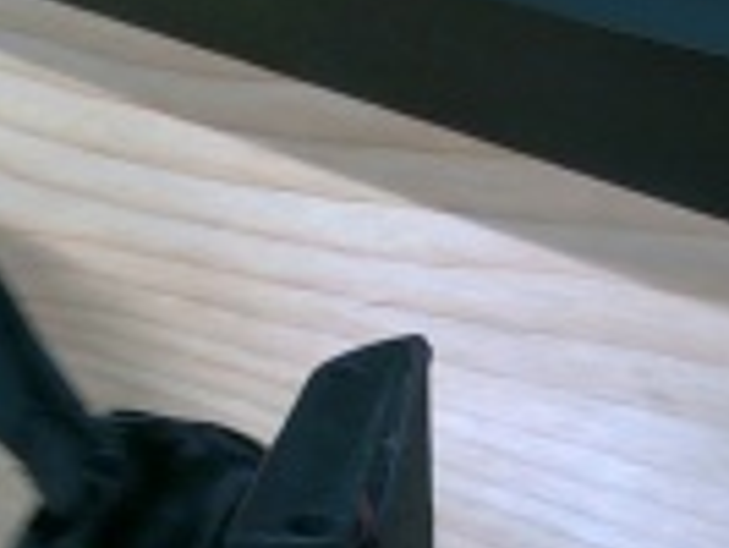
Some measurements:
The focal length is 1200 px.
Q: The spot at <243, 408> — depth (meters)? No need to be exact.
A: 0.16 m
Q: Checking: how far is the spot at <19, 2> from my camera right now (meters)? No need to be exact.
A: 0.23 m
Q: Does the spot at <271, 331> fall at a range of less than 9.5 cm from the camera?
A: no
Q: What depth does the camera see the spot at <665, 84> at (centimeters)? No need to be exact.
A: 15 cm
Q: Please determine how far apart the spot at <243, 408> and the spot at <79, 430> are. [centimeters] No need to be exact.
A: 3 cm
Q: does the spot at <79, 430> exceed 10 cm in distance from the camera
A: yes
